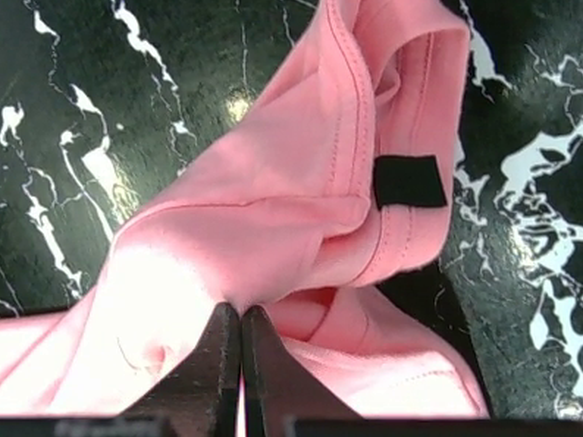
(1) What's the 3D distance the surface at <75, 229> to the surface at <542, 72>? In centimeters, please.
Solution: 20.4cm
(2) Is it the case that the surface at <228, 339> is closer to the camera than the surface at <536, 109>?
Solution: yep
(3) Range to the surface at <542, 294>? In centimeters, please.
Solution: 21.9cm
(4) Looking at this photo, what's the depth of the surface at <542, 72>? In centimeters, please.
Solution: 19.1cm
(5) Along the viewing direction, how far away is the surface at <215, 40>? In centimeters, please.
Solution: 21.5cm
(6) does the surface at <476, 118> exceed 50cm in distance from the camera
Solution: nope
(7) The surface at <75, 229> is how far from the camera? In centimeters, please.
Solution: 26.7cm
